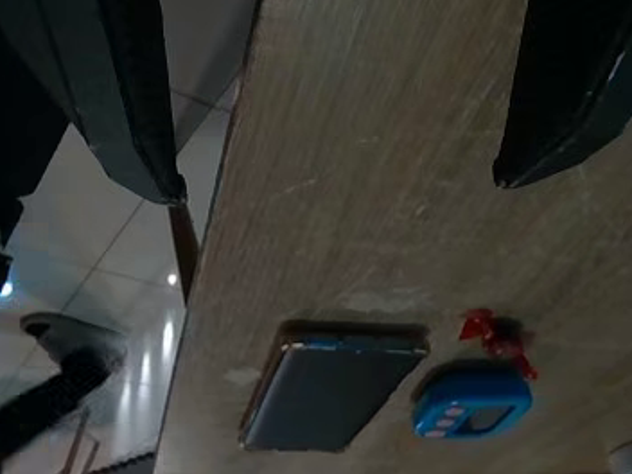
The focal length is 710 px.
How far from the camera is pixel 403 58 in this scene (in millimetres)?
203

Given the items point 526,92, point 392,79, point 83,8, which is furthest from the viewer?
point 392,79

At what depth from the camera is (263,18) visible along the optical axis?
19.0cm

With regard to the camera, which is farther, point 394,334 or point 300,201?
point 394,334

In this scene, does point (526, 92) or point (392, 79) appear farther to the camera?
point (392, 79)

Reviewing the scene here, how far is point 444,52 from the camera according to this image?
202 mm

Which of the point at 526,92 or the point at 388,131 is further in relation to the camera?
the point at 388,131

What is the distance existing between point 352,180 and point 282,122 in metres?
0.039

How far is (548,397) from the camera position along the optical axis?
44.5cm

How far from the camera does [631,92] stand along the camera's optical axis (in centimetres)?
8.1

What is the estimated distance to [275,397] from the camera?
0.389m

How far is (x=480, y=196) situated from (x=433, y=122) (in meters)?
0.048

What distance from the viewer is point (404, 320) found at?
0.342 m

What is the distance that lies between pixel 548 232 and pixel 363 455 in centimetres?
29.1

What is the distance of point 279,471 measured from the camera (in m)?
0.546

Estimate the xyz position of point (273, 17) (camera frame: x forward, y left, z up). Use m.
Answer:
(0.189, 0.011, 0.057)

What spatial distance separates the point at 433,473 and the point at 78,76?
561 millimetres

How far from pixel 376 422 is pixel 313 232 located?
228 mm

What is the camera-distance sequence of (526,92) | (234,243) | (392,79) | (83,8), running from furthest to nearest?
(234,243) → (392,79) → (526,92) → (83,8)

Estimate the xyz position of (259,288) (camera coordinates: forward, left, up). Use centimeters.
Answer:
(30.6, 2.5, -2.3)

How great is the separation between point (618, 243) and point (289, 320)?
0.146 meters

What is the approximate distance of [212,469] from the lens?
0.530m

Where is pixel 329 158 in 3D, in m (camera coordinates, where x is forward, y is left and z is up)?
(0.237, -0.004, 0.025)
